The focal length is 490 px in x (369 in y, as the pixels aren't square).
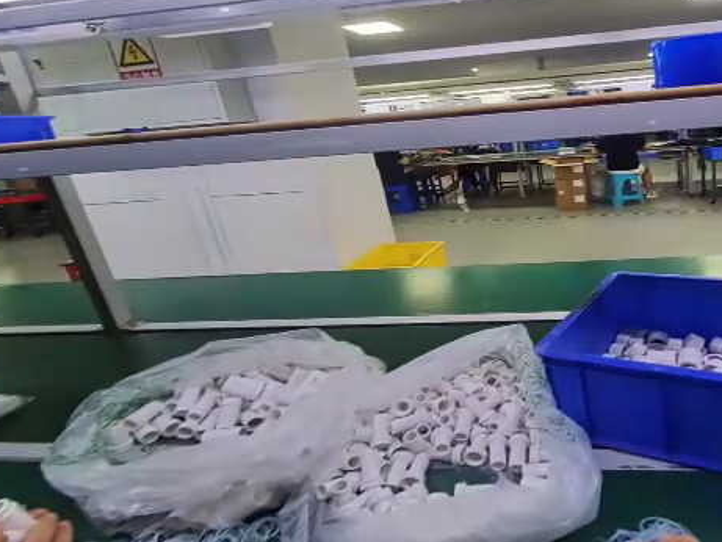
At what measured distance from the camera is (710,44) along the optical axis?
1.265 ft

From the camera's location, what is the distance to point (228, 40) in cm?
220.1

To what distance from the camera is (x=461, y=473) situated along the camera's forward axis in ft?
2.152

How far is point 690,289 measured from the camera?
2.618 feet

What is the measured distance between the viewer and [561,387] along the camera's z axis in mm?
622

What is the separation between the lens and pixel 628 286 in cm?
80.6

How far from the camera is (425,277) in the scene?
22.627 ft
